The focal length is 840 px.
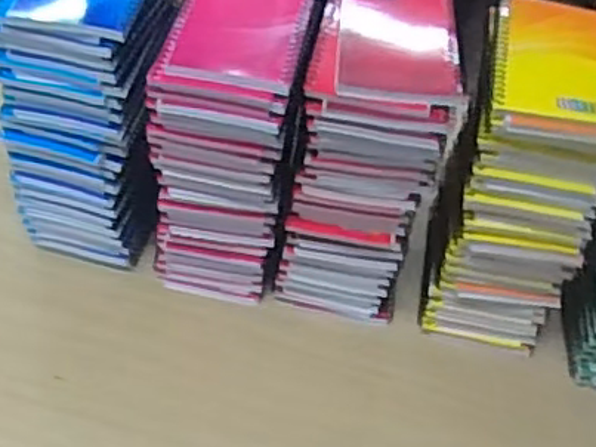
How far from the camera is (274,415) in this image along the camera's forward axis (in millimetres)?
652

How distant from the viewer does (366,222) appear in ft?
2.114

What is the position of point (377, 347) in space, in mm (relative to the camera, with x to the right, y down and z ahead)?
(67, 103, 704)

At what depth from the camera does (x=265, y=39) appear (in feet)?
1.865

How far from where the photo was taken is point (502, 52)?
1.923 feet

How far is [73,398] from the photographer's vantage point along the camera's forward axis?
627 millimetres

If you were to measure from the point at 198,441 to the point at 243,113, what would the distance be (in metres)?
0.248

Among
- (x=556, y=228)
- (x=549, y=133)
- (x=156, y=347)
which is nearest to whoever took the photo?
(x=549, y=133)

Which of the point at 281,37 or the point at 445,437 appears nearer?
the point at 281,37

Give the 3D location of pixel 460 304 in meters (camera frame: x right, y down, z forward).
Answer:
(0.130, 0.065, 0.680)

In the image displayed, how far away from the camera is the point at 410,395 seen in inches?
26.41

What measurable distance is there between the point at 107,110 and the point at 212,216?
0.378ft

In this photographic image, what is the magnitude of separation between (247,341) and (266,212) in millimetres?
122

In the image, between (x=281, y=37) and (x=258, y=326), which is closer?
(x=281, y=37)

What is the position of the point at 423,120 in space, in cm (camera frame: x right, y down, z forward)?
(8.1, -6.6, 54.9)

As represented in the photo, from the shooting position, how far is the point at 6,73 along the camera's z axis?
0.606 m

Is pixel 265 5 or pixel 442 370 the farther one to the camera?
pixel 442 370

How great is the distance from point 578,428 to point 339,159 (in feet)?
0.915

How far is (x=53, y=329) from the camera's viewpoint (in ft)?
2.216

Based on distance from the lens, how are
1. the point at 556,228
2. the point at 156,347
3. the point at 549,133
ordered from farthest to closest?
the point at 156,347 → the point at 556,228 → the point at 549,133

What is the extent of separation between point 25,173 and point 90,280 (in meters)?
0.107

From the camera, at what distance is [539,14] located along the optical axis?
62.1 cm

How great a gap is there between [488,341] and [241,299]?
208 millimetres
